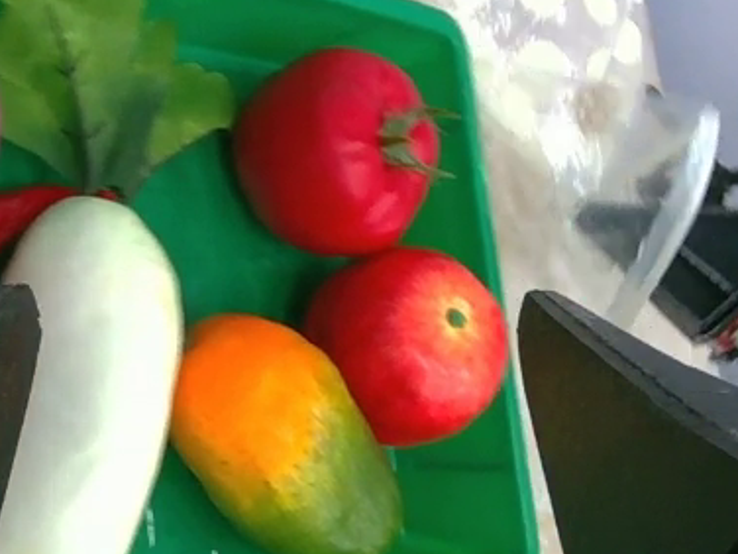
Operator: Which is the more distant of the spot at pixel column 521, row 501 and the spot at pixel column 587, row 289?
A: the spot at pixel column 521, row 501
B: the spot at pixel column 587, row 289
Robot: B
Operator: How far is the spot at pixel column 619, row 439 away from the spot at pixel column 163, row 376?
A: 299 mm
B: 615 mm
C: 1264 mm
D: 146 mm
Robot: D
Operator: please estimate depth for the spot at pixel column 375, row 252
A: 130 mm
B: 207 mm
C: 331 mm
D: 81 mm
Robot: C
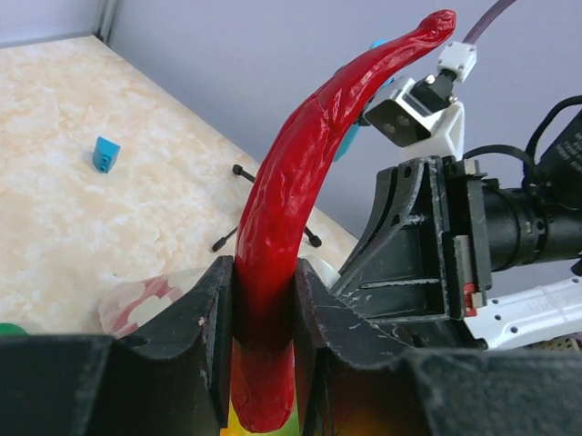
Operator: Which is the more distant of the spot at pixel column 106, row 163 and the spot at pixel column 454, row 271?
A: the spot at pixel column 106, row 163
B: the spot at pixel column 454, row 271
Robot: A
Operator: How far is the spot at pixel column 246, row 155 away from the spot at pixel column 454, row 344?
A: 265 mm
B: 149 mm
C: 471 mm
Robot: C
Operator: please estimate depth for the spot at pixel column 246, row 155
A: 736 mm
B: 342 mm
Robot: A
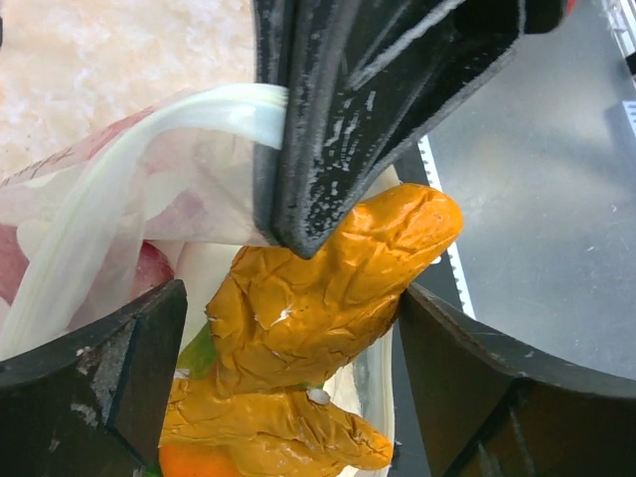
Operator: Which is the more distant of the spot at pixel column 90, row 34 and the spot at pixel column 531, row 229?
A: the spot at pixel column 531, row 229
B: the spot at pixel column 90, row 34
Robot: A
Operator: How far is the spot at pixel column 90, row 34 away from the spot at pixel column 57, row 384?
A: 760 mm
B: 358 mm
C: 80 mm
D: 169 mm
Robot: B
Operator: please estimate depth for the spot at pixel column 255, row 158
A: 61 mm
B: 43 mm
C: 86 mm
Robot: C
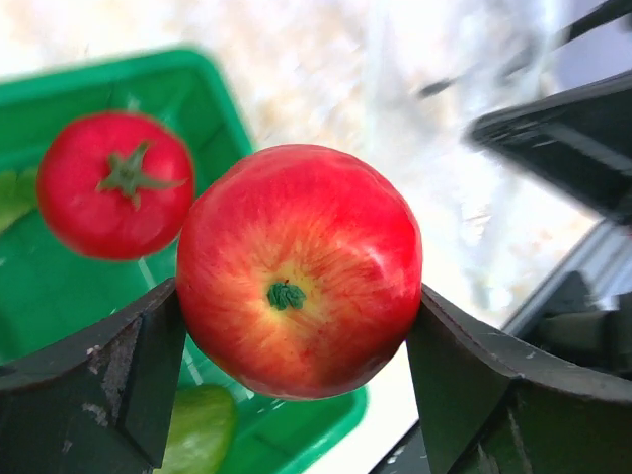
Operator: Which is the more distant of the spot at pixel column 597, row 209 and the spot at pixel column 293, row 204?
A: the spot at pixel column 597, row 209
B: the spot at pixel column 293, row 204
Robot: A
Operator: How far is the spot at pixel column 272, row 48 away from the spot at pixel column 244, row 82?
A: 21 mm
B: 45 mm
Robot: B
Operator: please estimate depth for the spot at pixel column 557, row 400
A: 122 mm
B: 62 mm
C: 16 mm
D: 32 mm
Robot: B
